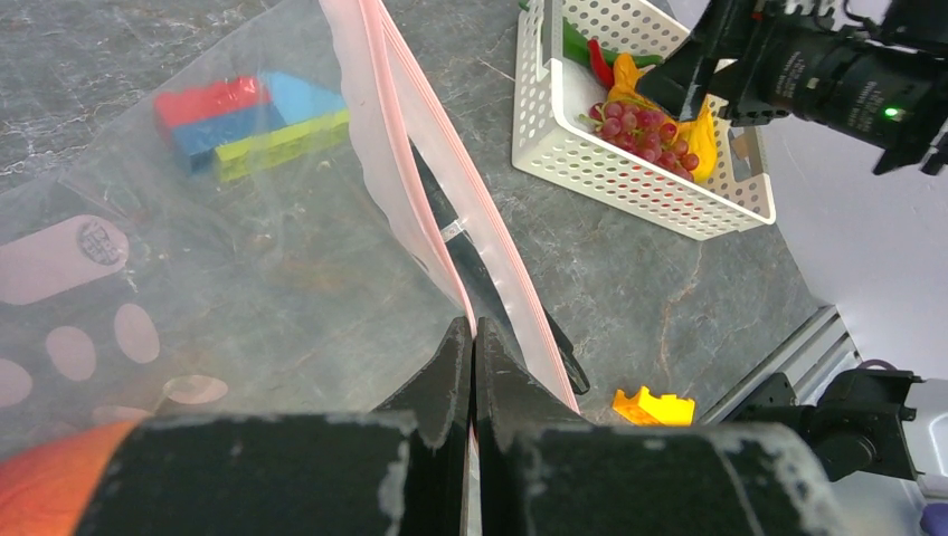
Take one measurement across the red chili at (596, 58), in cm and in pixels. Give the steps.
Actual span: about 5.5 cm
Edges: (588, 42), (611, 88)
Apparent span = sqrt((611 - 588)^2 + (88 - 42)^2) = 51 px
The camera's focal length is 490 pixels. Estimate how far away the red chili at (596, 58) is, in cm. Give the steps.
Distance from the camera = focal length * actual span / apparent span = 490 * 5.5 / 51 = 52.8 cm
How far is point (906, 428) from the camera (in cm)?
36.9
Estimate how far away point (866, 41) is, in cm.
30.9
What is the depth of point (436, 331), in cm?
36.2
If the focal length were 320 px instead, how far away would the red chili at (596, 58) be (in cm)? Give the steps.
Distance from the camera = focal length * actual span / apparent span = 320 * 5.5 / 51 = 34.5 cm
